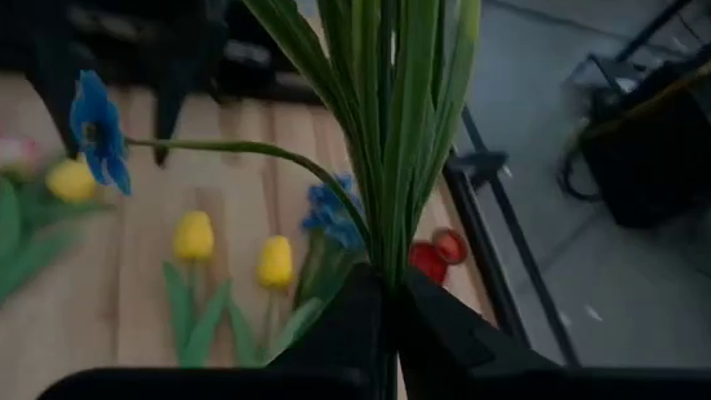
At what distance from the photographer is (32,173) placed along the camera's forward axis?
0.351 meters

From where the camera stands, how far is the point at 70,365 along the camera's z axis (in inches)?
12.10

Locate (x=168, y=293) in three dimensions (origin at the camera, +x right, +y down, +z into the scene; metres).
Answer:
(-0.162, 0.081, 0.358)

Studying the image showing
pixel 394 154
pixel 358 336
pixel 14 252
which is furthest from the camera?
pixel 14 252

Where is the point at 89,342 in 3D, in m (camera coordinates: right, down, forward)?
(-0.209, 0.112, 0.320)

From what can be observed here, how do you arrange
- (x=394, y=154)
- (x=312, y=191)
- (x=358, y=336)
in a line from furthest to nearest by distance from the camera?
(x=312, y=191), (x=394, y=154), (x=358, y=336)

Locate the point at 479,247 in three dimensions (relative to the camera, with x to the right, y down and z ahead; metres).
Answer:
(0.149, 0.057, 0.509)

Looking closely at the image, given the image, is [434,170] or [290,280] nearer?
[434,170]

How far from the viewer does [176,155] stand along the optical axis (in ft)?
1.429

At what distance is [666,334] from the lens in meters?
1.821

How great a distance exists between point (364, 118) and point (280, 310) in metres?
0.331

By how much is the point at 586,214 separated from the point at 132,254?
2.117 metres

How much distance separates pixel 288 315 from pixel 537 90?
2433 millimetres

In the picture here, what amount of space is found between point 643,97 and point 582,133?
1.077ft

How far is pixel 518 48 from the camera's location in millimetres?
2609

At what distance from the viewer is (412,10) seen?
84mm

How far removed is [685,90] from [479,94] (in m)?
0.859

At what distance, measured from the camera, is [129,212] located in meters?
0.385

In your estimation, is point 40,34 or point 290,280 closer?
point 40,34

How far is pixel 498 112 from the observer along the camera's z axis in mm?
2171

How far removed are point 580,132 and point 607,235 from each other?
0.588 m

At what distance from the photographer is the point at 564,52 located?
2808mm

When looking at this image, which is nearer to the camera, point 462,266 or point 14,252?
point 14,252
